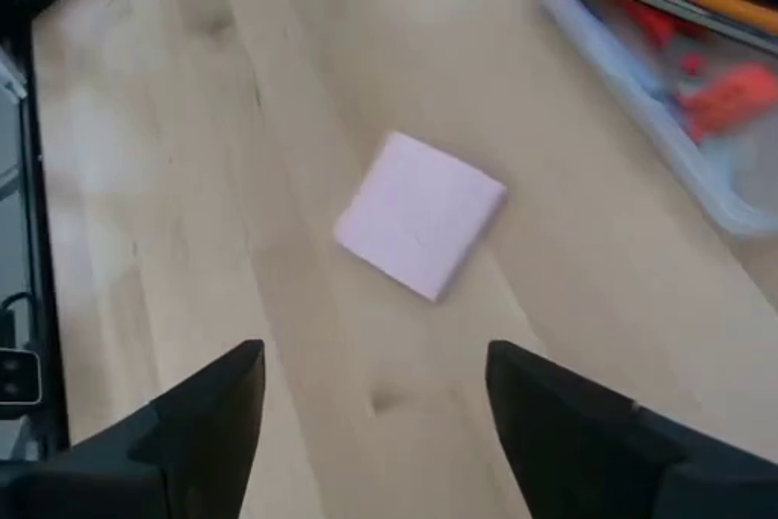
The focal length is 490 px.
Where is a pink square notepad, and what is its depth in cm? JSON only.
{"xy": [413, 221], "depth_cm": 28.1}
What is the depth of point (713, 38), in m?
0.24
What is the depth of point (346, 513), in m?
0.26
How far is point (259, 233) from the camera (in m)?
0.34
